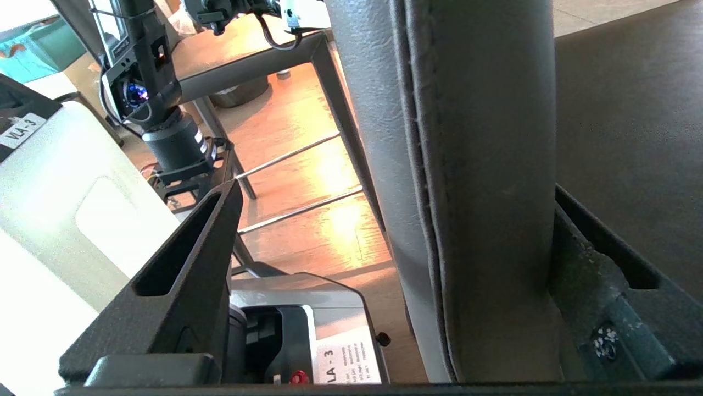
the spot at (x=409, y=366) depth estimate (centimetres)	72
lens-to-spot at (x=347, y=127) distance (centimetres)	79
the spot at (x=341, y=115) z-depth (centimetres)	77
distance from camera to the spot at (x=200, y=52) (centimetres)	74
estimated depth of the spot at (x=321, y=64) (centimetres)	69
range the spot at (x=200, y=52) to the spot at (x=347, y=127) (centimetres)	35
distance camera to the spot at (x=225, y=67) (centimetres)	68
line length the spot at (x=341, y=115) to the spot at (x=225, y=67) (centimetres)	25
